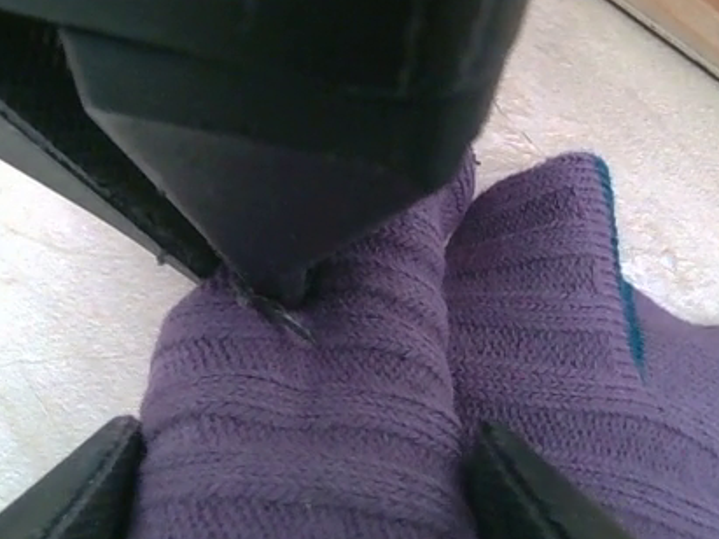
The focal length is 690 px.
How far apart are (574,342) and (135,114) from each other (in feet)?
0.308

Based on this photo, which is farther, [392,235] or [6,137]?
[392,235]

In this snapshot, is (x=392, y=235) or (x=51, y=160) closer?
(x=51, y=160)

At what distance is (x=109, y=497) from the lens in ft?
0.259

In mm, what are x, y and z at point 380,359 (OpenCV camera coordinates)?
(2, 11, 88)

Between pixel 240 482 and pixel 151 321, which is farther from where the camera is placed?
pixel 151 321

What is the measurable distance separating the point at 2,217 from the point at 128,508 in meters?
0.070

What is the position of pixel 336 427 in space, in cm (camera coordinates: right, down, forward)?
(-0.3, 1.8, 8.2)

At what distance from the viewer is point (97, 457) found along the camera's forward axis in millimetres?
81

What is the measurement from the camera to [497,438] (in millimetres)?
89

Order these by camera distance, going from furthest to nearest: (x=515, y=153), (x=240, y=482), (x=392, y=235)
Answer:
(x=515, y=153), (x=392, y=235), (x=240, y=482)

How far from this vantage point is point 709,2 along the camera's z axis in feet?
0.603

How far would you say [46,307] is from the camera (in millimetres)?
121

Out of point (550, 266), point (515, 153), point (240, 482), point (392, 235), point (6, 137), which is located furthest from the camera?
point (515, 153)

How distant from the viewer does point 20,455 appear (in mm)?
110

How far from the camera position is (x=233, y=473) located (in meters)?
0.078

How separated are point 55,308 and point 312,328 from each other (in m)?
0.060

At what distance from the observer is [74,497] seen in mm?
73

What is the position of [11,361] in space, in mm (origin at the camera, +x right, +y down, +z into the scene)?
(-60, 16, 116)

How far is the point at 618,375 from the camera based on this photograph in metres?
0.114

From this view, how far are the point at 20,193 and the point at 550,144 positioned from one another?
121 millimetres

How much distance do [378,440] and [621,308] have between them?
5.6 centimetres

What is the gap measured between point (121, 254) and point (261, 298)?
0.056 m
